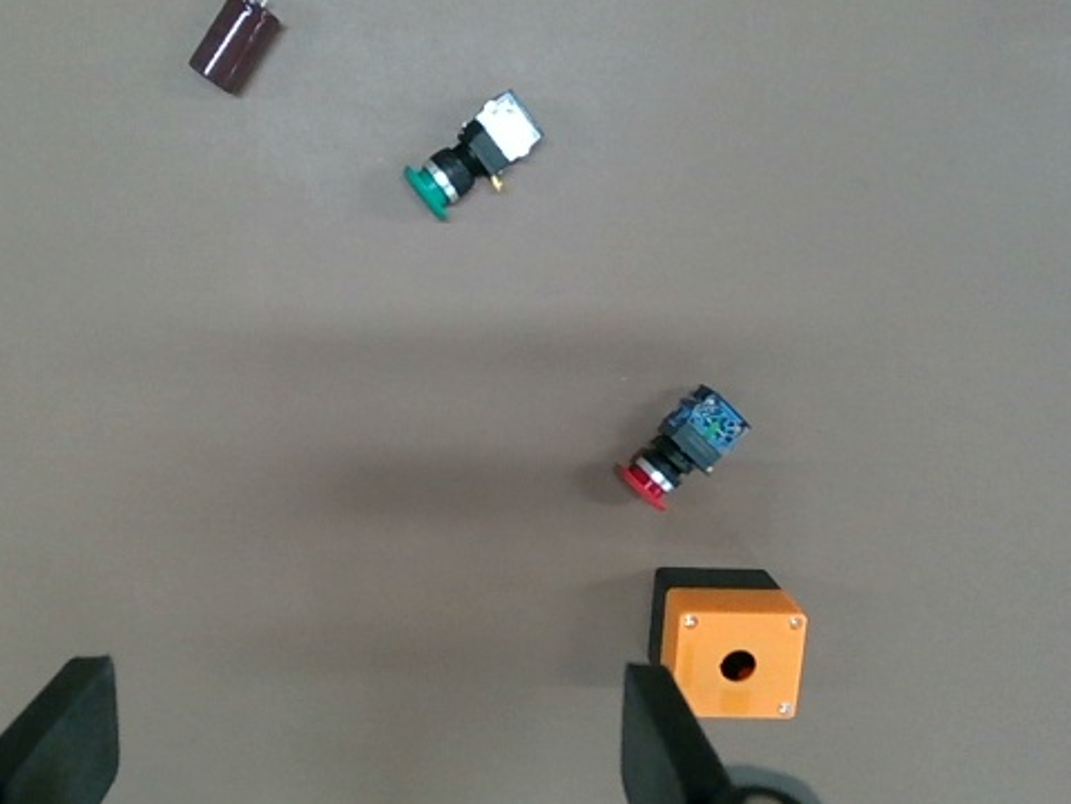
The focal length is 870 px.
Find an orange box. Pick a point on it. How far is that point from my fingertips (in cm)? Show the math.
Where the fingertips would meet: pixel (377, 682), depth ~ 16.4 cm
Orange box: pixel (728, 633), depth ~ 52.4 cm
Forward = object depth - fingertip depth = 52.4 - 16.4 = 36.0 cm
Right of the fingertips ~ 19.0 cm
Down from the fingertips ~ 10.2 cm
Total distance = sqrt(forward**2 + right**2 + down**2) = sqrt(36.0**2 + 19.0**2 + 10.2**2) = 42.0 cm
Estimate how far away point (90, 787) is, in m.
0.138
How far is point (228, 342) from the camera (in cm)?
54.6
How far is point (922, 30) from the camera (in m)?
0.504
